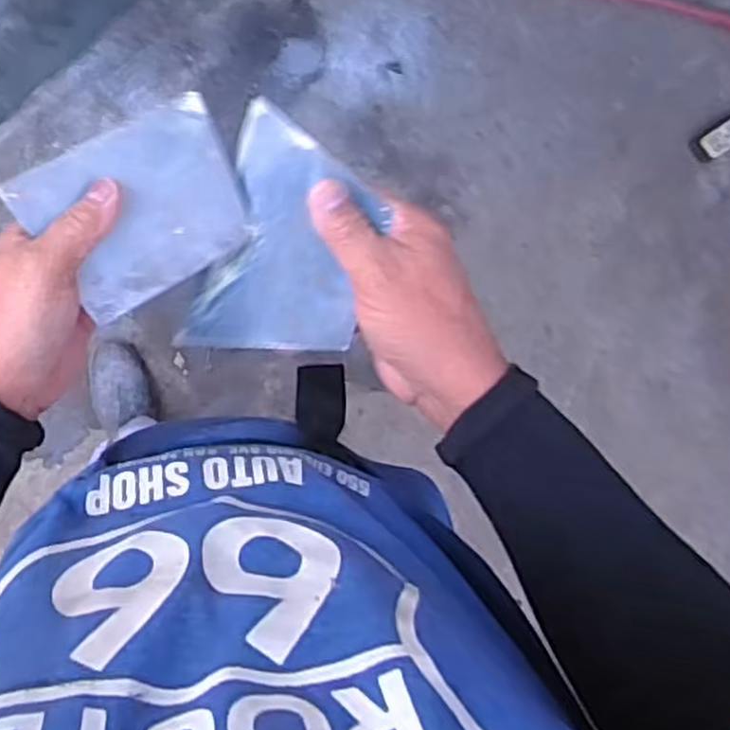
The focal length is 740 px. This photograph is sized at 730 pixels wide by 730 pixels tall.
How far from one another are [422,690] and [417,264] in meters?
0.189

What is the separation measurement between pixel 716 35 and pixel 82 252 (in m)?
1.501

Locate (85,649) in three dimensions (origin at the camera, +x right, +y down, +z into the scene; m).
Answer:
(-0.089, 0.088, 0.238)

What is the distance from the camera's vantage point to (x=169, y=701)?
23.2cm

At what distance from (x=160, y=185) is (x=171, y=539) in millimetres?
184

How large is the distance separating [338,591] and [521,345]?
4.042 ft

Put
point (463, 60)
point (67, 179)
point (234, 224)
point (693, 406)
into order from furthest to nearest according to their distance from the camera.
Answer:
1. point (693, 406)
2. point (463, 60)
3. point (234, 224)
4. point (67, 179)

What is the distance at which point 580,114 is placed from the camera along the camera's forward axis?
4.792ft

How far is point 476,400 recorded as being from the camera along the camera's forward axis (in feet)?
1.195

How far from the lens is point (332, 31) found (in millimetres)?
1340

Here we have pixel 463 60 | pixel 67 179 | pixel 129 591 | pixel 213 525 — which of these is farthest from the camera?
pixel 463 60

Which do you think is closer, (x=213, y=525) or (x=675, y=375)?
(x=213, y=525)

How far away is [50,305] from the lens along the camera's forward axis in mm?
330

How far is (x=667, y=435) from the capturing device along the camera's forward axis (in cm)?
153.7

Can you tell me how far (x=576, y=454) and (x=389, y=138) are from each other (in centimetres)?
111.0

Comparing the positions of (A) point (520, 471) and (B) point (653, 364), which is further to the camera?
(B) point (653, 364)

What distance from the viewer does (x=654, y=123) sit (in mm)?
1484

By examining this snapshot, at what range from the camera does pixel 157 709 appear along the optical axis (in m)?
0.228

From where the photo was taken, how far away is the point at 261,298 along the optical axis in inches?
16.02

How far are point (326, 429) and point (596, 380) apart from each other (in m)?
1.132

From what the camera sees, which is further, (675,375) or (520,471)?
(675,375)

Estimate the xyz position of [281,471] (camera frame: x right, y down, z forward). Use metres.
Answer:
(-0.042, 0.049, 0.364)

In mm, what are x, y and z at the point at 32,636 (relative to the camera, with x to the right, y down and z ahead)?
(-111, 90, 247)
